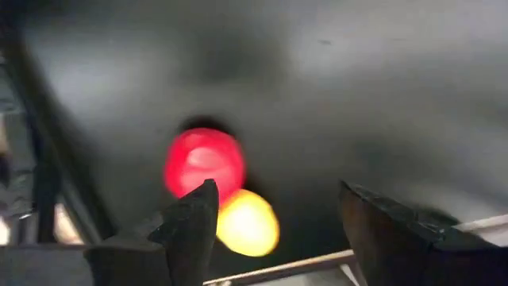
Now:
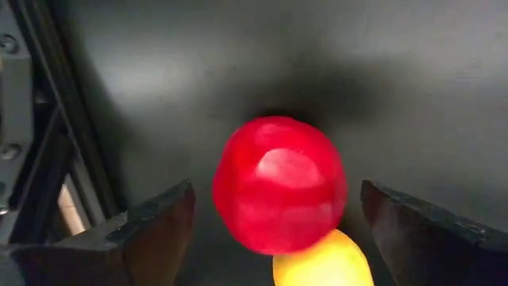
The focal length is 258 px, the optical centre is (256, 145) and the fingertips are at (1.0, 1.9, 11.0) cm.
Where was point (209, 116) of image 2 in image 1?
[152, 131]
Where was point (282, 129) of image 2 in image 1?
[202, 137]
